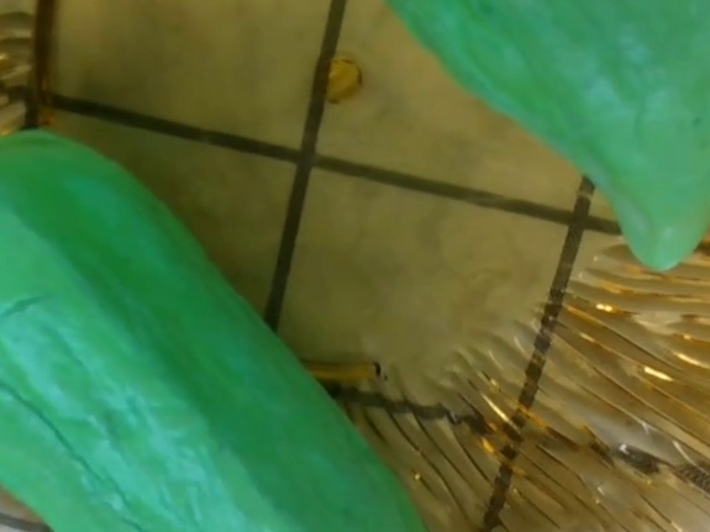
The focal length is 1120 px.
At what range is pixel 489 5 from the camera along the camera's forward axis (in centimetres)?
14.8

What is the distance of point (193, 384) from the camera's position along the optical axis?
0.159 metres

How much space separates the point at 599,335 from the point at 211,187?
2.86 inches

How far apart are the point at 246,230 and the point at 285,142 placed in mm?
17

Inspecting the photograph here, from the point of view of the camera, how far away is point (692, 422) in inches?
7.92

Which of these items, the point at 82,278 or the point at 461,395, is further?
the point at 461,395

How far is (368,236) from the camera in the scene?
7.73 inches

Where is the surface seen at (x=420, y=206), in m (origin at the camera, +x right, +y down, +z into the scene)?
(0.011, -0.010, 0.195)

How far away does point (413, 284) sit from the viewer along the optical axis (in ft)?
0.649

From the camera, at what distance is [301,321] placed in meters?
0.200

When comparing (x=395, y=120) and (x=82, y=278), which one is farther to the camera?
(x=395, y=120)

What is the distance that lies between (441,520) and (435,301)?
1.65 inches

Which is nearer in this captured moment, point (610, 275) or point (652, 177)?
point (652, 177)

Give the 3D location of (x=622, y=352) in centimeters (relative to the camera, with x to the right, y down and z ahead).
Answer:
(4.7, 1.5, 19.9)

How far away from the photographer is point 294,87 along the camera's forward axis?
19.2 centimetres

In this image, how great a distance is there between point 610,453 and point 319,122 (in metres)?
0.079

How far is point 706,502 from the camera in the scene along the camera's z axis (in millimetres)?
204

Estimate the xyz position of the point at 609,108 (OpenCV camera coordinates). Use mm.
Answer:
(33, -21, 151)

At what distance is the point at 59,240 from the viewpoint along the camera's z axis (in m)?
0.155

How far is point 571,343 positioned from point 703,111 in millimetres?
58

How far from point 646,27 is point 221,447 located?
0.080 meters
